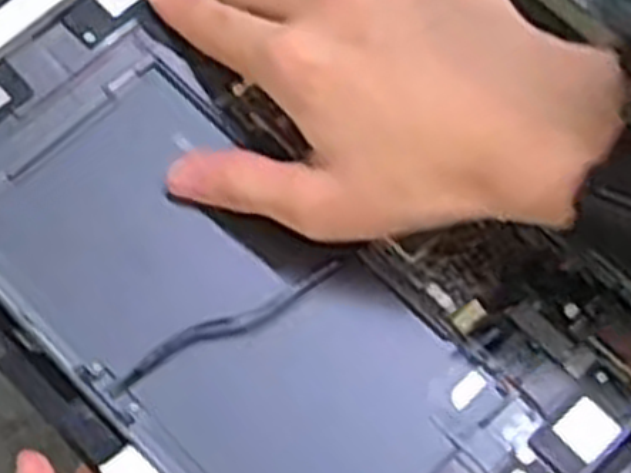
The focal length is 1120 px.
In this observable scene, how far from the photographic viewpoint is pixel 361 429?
380 mm

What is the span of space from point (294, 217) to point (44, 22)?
0.131 metres

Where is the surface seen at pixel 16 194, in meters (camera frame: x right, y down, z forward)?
(-0.109, -0.015, 0.402)

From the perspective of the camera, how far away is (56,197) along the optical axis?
1.325ft

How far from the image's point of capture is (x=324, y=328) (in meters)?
0.392

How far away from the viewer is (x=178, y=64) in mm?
425

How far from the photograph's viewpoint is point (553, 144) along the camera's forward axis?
336 millimetres

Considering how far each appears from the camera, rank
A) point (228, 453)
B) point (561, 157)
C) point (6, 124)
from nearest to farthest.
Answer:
point (561, 157) < point (228, 453) < point (6, 124)

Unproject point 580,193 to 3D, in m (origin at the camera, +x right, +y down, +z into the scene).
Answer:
(0.076, -0.012, 0.332)

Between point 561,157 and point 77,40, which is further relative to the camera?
point 77,40

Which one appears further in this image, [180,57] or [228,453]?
[180,57]

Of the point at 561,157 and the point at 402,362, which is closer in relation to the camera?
the point at 561,157

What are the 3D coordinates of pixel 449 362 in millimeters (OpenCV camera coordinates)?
(45, 43, 389)

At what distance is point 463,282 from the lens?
15.72 inches

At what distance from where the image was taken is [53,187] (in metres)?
0.405

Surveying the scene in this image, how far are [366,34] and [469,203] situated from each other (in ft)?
0.203

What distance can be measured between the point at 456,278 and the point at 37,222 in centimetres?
15.0

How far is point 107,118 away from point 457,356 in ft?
0.507

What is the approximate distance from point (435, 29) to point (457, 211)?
0.057m

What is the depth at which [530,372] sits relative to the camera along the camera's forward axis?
0.388 meters

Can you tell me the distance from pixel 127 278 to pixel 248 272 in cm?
4.3

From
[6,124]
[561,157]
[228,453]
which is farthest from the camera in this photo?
[6,124]

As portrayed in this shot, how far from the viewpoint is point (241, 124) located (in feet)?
1.368
